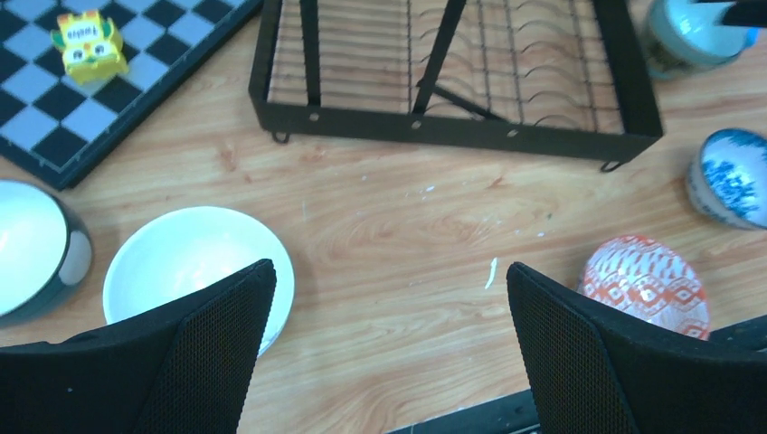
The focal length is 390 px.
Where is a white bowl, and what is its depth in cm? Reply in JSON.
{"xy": [46, 252], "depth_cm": 33.0}
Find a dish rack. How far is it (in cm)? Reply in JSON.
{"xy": [488, 74], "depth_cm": 47.6}
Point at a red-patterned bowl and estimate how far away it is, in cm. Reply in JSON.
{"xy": [638, 278], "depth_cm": 36.6}
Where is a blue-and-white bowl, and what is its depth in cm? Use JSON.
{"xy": [728, 166], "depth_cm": 45.0}
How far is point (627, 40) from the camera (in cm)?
42.9
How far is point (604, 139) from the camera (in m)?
0.39
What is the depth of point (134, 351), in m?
0.07
